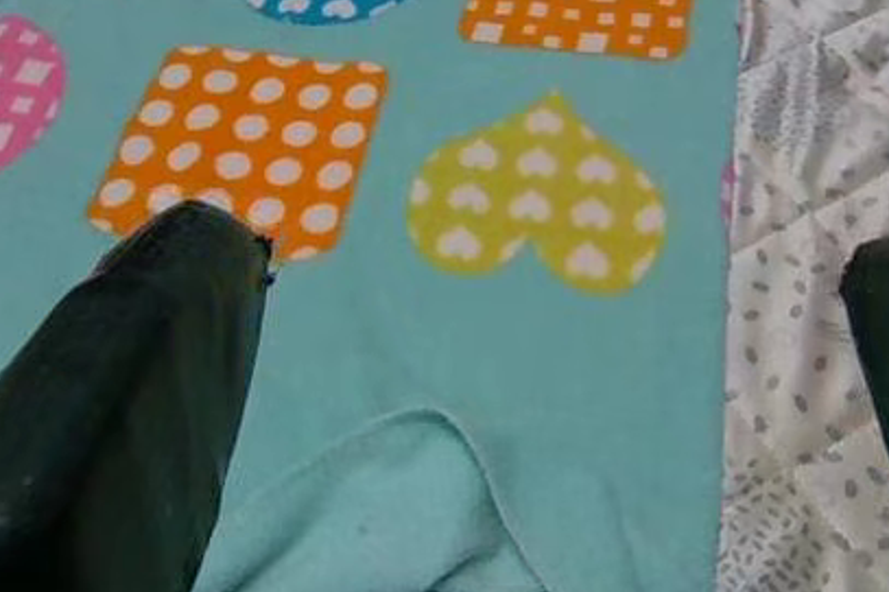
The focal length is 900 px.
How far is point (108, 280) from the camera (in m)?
0.076
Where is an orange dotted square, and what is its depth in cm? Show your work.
Location: (254, 134)
Edges: (124, 130), (362, 166)
Size in pixels = √((362 - 124)² + (166 - 130)²) = 241 px
Real size ≈ 13.4 cm
Depth = focal length · real size / size in pixels = 900 · 13.4 / 241 = 50.0 cm
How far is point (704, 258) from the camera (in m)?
0.421
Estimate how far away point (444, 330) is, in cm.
40.3
